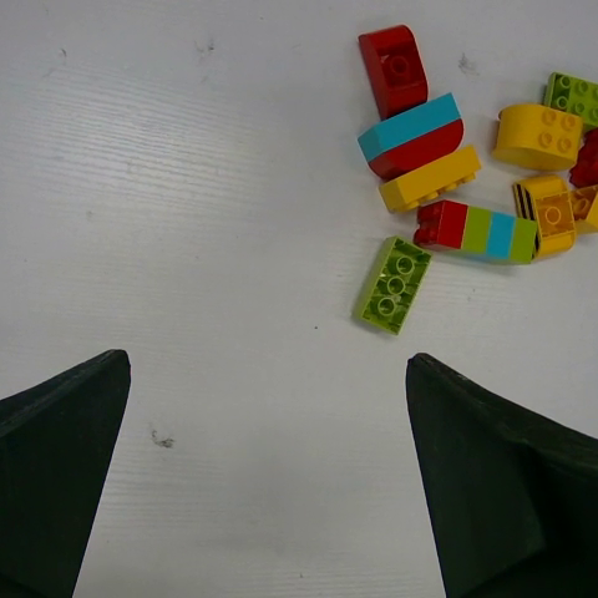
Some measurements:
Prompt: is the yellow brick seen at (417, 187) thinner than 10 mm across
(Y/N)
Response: N

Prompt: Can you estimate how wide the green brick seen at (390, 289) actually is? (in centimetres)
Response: roughly 3.5 cm

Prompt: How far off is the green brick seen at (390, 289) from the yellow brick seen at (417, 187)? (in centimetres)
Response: roughly 7.3 cm

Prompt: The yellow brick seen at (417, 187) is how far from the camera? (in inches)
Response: roughly 12.9 in

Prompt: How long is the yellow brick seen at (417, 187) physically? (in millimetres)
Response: roughly 69 mm

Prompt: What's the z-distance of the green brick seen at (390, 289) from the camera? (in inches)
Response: roughly 13.8 in

